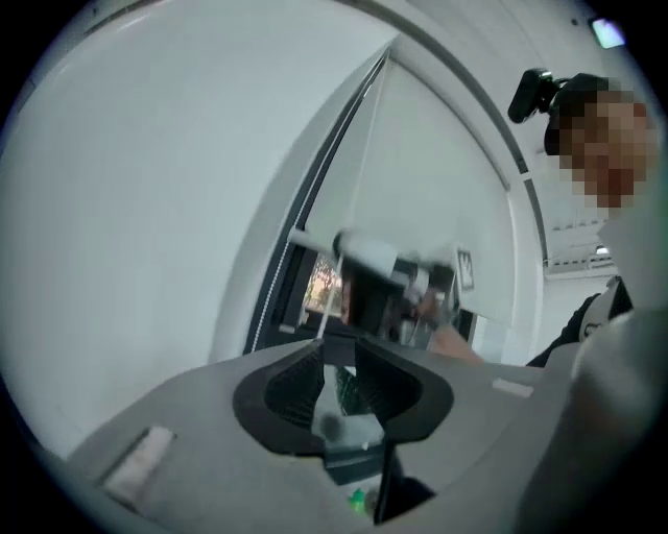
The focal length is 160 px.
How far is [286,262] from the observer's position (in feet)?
0.927

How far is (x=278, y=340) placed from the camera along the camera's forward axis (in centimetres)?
30.1

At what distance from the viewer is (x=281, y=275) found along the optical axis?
27.6 centimetres

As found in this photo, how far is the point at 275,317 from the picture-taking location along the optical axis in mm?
304

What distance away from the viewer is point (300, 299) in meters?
0.323

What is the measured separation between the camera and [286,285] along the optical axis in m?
0.320

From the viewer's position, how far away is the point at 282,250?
275 millimetres
